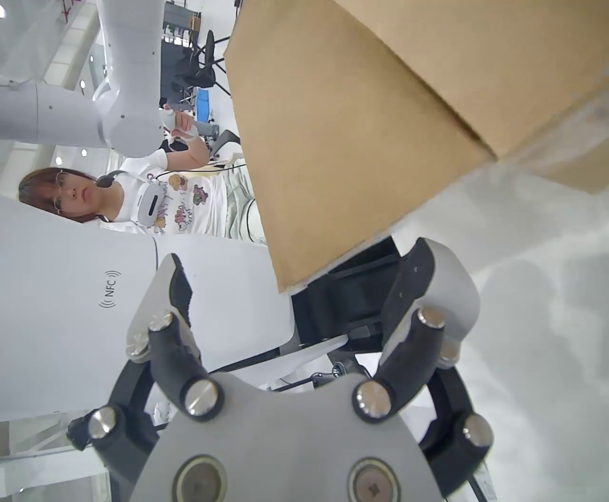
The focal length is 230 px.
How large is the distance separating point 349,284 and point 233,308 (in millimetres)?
446

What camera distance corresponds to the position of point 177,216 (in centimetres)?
86.1

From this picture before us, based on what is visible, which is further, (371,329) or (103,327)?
(371,329)

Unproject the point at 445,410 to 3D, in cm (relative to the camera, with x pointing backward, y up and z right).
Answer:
(-6.5, -5.2, 4.7)

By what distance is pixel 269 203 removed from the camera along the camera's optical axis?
0.527 ft

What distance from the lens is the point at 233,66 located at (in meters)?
0.231

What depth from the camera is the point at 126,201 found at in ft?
2.590

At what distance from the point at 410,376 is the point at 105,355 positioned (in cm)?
26.8

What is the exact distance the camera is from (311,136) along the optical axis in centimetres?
12.8

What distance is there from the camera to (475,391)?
0.205 meters

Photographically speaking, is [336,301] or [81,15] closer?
[336,301]

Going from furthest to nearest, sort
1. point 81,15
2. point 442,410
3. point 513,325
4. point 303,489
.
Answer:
point 81,15, point 513,325, point 442,410, point 303,489

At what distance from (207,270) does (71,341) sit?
0.460 ft

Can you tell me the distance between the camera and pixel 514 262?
176mm

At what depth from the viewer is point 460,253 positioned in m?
0.216

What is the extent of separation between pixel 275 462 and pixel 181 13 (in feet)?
17.692

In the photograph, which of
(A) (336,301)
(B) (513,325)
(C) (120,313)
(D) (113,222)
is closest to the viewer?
(B) (513,325)

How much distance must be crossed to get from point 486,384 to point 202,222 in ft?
2.969

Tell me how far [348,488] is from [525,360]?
228 mm

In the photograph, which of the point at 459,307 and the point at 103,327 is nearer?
the point at 459,307

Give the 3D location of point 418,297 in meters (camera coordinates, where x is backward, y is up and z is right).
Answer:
(-0.077, -0.019, 0.043)

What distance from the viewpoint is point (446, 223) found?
0.227 metres

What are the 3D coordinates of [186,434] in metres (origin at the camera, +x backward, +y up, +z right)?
(-0.050, -0.044, -0.025)
